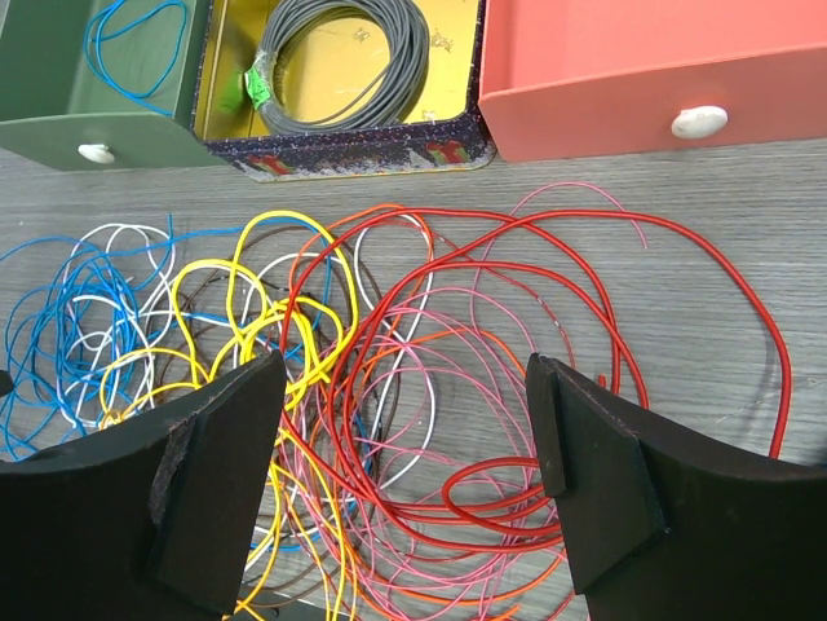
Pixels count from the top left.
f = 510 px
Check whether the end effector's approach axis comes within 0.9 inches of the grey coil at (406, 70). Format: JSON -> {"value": true}
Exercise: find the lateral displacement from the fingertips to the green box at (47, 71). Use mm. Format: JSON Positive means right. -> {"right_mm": -286}
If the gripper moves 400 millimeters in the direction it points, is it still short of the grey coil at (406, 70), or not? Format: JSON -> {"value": false}
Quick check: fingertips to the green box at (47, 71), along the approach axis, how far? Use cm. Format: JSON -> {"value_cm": 31}
